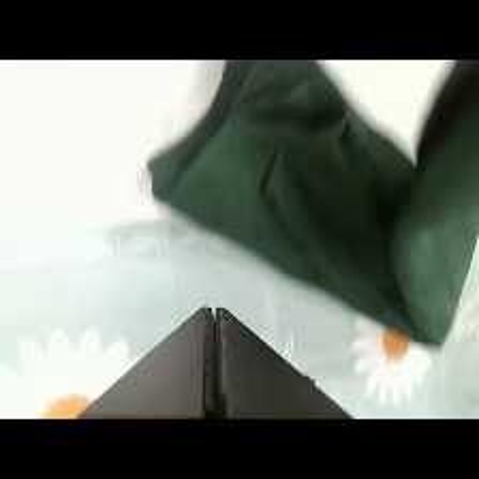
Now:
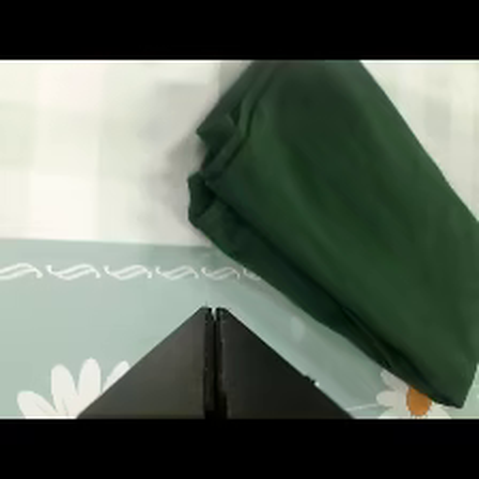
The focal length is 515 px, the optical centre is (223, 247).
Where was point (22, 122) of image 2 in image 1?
out of view
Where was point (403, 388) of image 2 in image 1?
[378, 331]
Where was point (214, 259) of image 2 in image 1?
[172, 223]
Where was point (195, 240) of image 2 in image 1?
[150, 206]
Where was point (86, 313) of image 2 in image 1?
[46, 289]
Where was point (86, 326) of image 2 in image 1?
[48, 301]
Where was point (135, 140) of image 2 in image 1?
[76, 112]
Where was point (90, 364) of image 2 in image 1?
[57, 337]
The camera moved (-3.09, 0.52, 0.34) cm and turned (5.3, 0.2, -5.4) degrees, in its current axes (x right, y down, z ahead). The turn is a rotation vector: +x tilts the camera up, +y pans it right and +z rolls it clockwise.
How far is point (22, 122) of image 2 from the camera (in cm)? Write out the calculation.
In image 1: out of view, so can't triangulate
Depth: about 29.1 cm
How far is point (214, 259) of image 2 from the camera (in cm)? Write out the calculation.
In image 1: (172, 223)
Lens distortion: small
Without the rotation = (172, 223) rotated by (-5.3, -0.2, 5.4) degrees = (170, 266)
Parallax in x = 170 - 214 = -44 px
Pixels from centre = 170 - 223 = -53 px
Depth = (focal length * move right - pixels from centre * move ahead) / parallax = (515 * (-3.09) - (-53) * 0.34) / (-44) = (-1591.35 - (-18.02)) / (-44) = -1573.33 / (-44) = 35.8 cm
